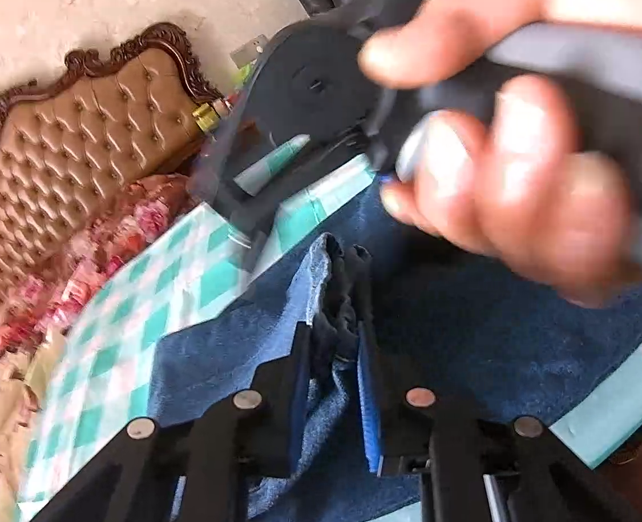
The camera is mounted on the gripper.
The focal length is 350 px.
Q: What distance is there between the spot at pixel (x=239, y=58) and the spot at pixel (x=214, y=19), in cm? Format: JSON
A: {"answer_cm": 22.5}
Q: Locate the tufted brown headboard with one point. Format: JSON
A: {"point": [75, 155]}
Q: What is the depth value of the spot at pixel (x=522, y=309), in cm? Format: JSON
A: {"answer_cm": 16.2}
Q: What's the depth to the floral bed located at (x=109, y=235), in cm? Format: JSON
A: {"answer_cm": 97.3}
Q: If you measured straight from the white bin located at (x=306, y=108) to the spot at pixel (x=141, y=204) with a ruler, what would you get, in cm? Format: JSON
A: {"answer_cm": null}
